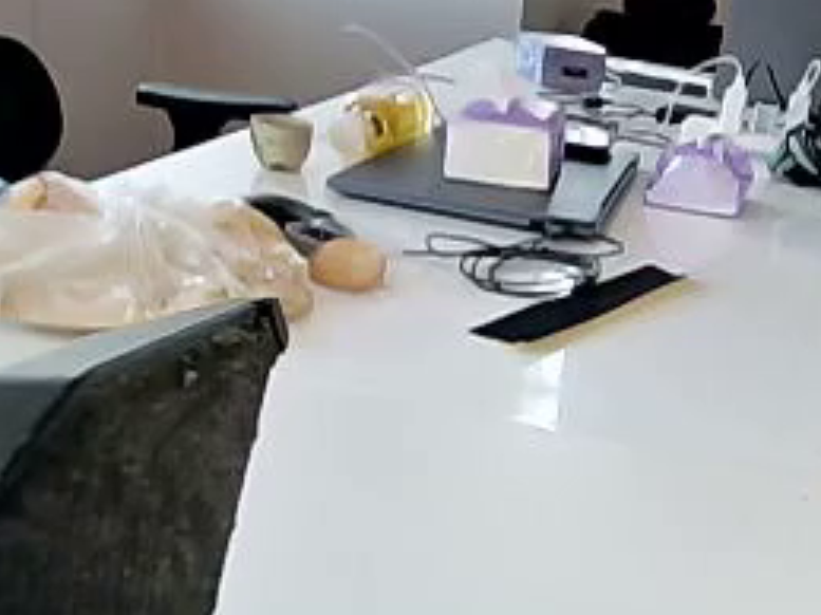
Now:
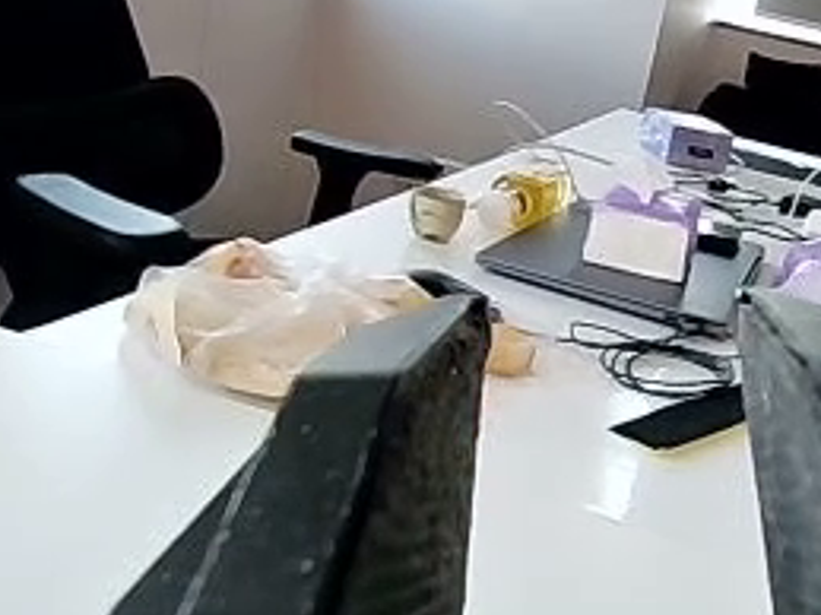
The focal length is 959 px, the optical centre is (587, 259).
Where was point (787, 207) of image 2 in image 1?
[662, 116]
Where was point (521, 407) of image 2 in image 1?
[369, 318]
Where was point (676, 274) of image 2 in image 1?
[541, 181]
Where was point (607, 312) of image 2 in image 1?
[467, 223]
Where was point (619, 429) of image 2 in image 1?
[479, 330]
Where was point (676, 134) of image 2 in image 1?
[548, 56]
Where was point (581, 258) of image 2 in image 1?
[441, 175]
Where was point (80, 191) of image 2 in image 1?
out of view
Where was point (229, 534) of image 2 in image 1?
on the gripper
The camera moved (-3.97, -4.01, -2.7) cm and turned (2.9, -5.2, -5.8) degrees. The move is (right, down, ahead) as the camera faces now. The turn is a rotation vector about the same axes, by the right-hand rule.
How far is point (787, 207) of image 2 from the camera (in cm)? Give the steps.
In image 1: (662, 116)
Lens distortion: small
With the camera's turn undone = (662, 116) rotated by (-2.9, 5.2, 5.8) degrees = (761, 177)
Shift in y = 177 − 207 = -30 px
Pixels from centre = 177 − 259 = -82 px
Depth = (focal length × move down − pixels from centre × move ahead) ÷ shift = (959 × (-4.01) − (-82) × (-2.7)) ÷ (-30) = (-3845.59 − 221.4) ÷ (-30) = -4066.99 ÷ (-30) = 135.6 cm
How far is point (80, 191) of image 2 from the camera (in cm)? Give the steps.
In image 1: out of view, so can't triangulate
Depth ≈ 104.1 cm
